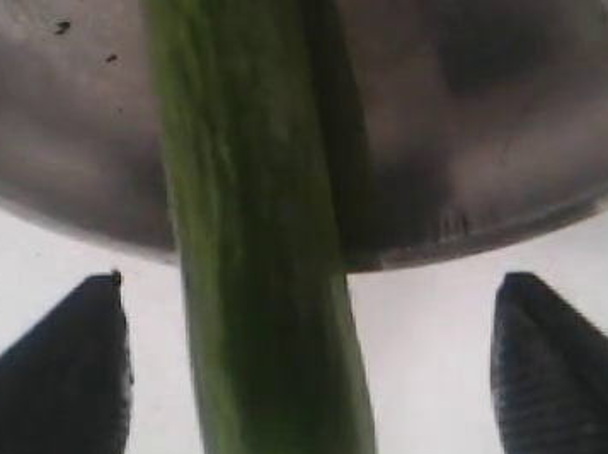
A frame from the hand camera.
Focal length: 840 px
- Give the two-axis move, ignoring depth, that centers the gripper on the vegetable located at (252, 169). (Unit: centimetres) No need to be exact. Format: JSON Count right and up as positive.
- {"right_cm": -1, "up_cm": 1}
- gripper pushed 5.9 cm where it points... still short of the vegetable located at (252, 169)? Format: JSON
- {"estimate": false}
